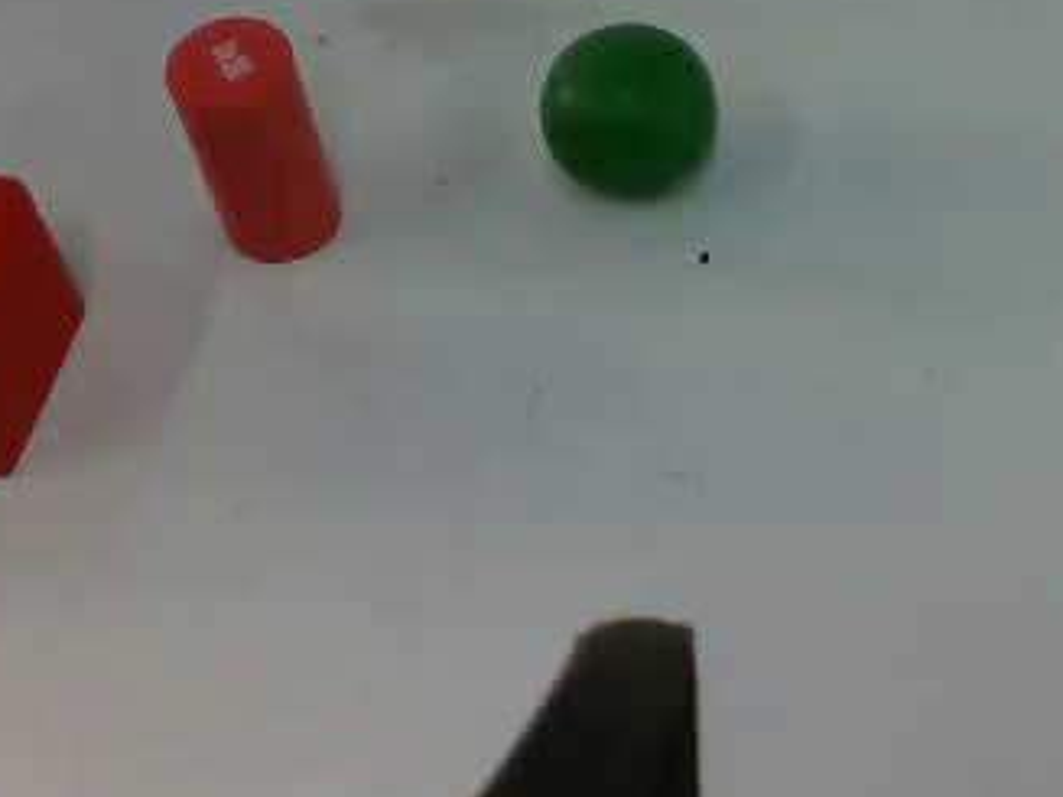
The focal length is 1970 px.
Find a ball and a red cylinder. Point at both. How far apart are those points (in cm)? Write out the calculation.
Ball: at (625, 92), depth ≈ 48.6 cm
Red cylinder: at (235, 79), depth ≈ 45.4 cm
Offset in the image plane ≈ 8.6 cm
Depth offset = 48.6 - 45.4 = 3.2 cm
Total distance = √(offset in the image plane² + depth offset²) = √(8.6² + 3.2²) = 9.2 cm
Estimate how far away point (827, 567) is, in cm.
44.0
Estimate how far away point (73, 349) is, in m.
0.479
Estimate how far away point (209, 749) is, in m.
0.413
